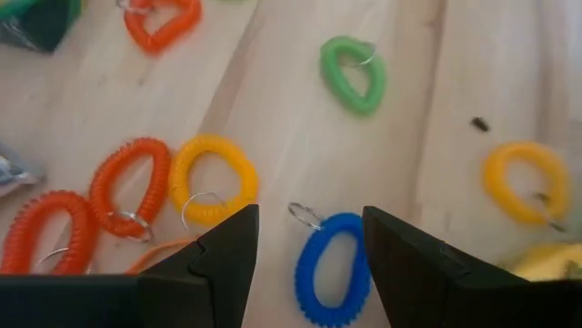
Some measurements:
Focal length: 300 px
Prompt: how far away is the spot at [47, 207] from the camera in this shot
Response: 6.3 inches

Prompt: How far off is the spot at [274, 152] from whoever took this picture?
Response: 7.1 inches

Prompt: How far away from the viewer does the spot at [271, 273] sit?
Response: 6.2 inches

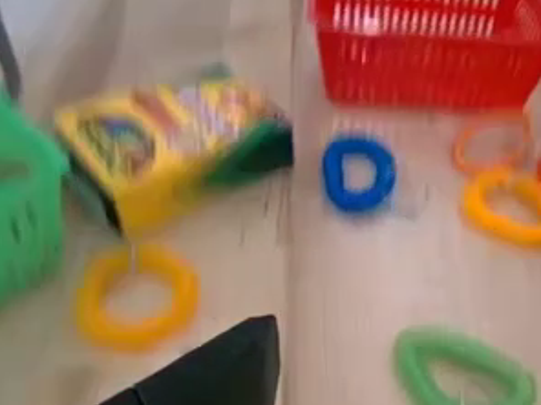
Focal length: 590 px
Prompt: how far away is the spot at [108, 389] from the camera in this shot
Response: 9.1 inches

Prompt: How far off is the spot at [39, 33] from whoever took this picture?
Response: 17.2 inches

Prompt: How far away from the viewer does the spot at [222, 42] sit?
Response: 16.9 inches

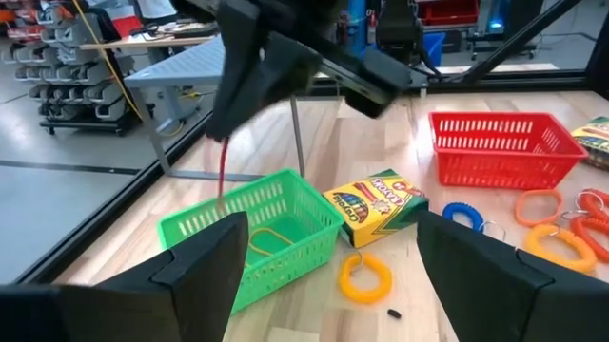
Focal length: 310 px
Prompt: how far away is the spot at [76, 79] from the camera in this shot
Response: 95.5 inches

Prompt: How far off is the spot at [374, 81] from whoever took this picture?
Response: 7.5 inches

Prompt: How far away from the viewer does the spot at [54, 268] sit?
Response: 13.0 inches

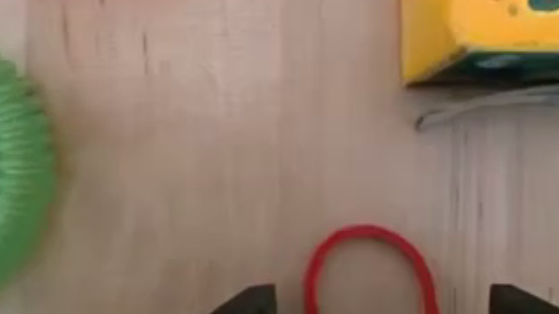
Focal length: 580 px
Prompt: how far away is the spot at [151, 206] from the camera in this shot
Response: 4.1 inches

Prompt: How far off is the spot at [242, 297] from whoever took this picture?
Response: 3.9 inches

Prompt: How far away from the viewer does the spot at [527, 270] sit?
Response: 4.3 inches

